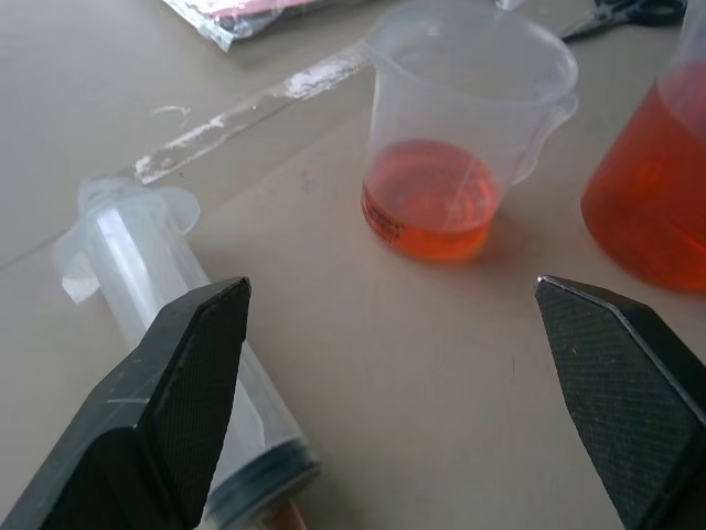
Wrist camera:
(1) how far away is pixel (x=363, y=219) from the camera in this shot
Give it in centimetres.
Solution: 22.8 cm
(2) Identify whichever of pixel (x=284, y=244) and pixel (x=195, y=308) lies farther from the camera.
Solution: pixel (x=284, y=244)
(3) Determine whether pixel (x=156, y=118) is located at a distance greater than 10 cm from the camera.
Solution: yes
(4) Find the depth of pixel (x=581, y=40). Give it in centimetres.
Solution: 36.9 cm
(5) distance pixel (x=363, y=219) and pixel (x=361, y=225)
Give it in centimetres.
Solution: 0.5 cm
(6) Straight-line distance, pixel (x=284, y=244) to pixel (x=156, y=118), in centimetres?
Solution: 13.0 cm
